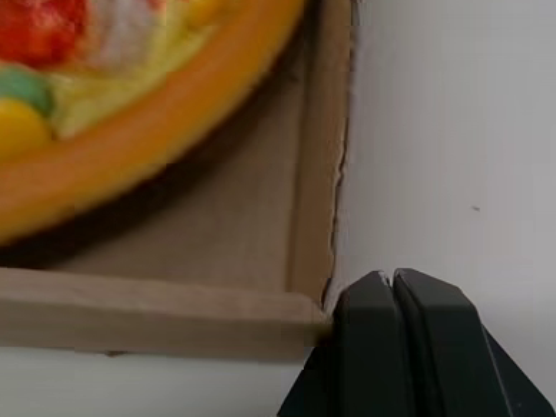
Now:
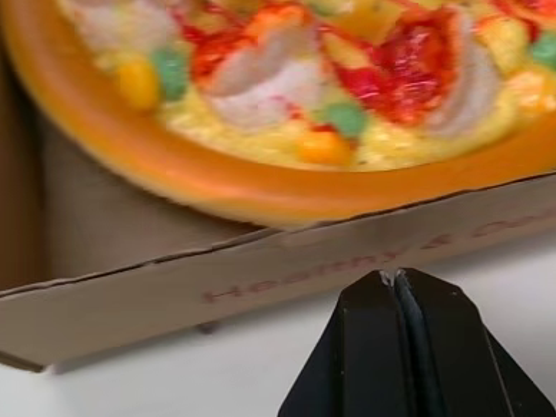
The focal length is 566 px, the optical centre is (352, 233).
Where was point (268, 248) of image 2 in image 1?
moved
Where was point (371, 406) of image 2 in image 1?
on the gripper
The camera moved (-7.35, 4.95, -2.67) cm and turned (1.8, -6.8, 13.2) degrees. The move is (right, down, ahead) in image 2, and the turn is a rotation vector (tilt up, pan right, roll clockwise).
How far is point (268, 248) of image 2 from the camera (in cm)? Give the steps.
In image 1: it moved, so can't triangulate
Estimated depth ~ 9.7 cm
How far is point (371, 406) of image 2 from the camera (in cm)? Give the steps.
In image 1: it moves with the camera, so can't triangulate
Estimated depth ~ 6.0 cm
